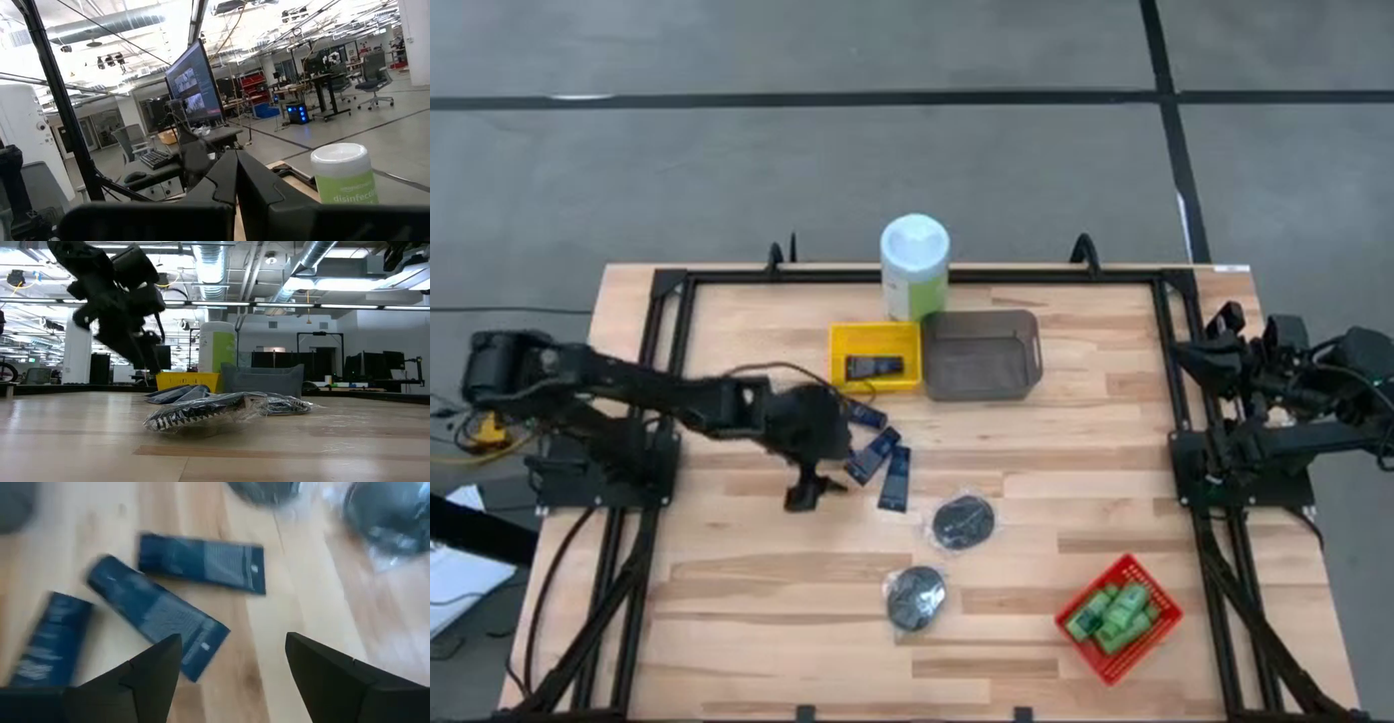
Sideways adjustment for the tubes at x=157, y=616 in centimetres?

For the tubes at x=157, y=616: 5.3 centimetres left.

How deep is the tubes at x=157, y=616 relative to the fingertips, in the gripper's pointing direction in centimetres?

Close to 4.9 centimetres.

